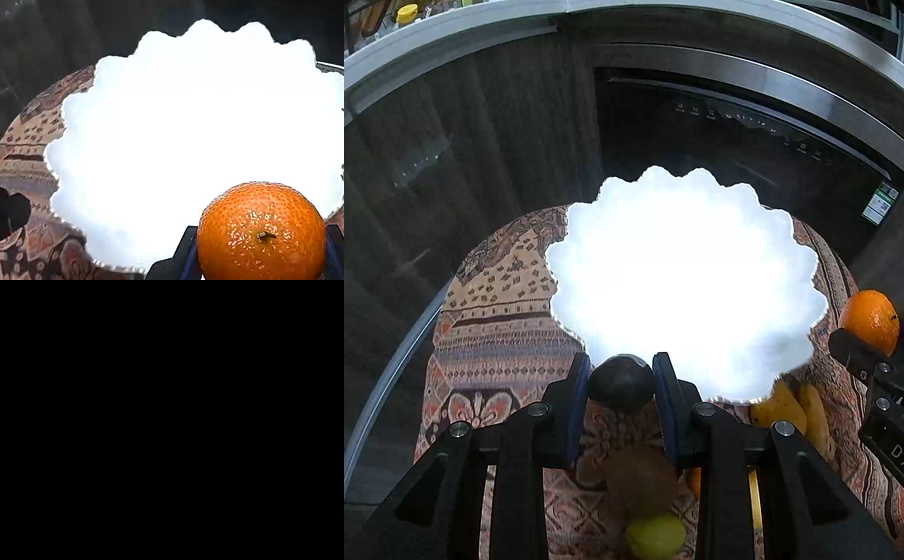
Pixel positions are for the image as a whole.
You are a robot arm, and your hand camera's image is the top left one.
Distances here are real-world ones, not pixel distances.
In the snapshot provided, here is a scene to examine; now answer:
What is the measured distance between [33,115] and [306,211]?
1.393 feet

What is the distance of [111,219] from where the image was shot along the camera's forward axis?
276mm

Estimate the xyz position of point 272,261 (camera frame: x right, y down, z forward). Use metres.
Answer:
(0.028, 0.036, 0.084)

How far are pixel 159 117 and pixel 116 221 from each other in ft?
0.42

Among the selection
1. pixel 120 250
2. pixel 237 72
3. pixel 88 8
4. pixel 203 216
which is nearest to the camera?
pixel 203 216

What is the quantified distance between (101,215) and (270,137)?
0.584 feet

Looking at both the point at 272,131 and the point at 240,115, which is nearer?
the point at 272,131

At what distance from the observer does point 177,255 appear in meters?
0.10

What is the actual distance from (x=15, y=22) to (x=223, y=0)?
371mm

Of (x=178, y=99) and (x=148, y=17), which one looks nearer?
(x=178, y=99)

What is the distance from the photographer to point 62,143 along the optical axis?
29.6cm

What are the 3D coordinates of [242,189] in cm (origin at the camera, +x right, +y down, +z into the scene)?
(2.4, 1.7, 10.4)

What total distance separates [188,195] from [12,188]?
0.23 meters

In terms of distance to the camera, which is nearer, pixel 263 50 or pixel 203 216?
pixel 203 216

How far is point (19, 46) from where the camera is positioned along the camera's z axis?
0.44 m

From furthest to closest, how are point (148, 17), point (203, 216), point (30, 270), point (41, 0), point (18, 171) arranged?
point (148, 17), point (41, 0), point (18, 171), point (30, 270), point (203, 216)

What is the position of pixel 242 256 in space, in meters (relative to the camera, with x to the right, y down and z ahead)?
(0.020, 0.035, 0.088)

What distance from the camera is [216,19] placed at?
1.956 ft

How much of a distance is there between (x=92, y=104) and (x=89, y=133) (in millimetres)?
33

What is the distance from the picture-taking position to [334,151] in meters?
0.23

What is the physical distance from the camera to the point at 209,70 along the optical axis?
34.6cm

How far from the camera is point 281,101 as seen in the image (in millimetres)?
302

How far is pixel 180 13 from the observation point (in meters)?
0.62
